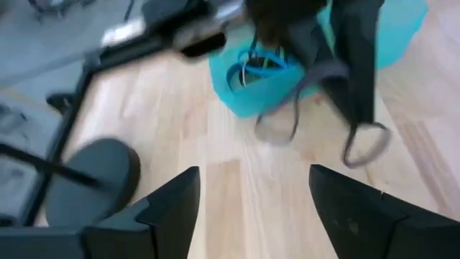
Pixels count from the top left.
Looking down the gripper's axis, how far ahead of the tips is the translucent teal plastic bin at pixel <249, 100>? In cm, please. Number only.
20.9
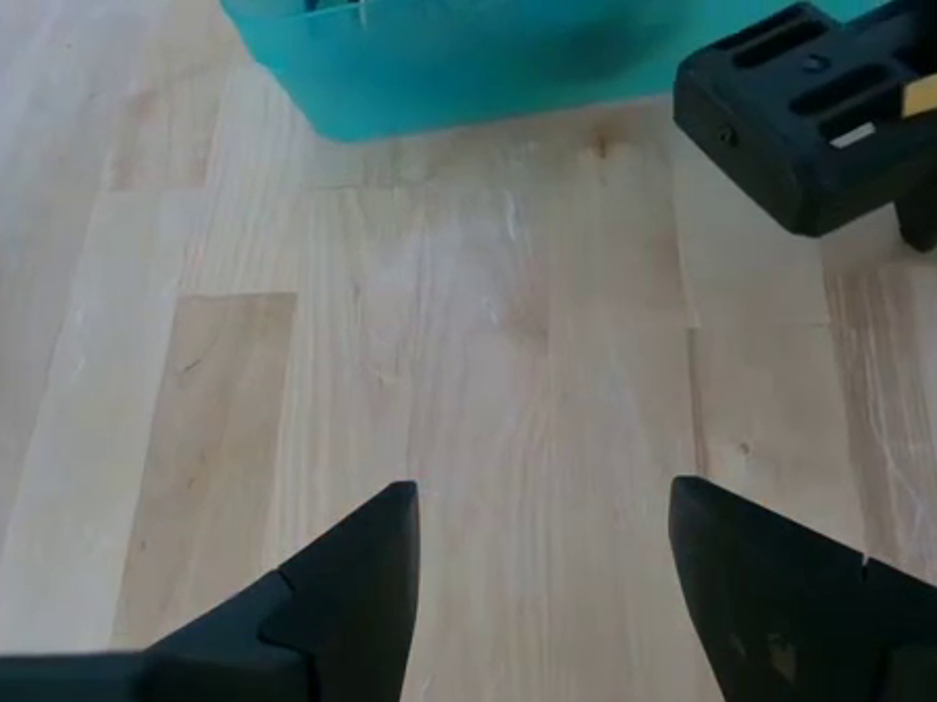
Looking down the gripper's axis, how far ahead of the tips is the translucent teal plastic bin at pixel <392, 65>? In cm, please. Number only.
16.5
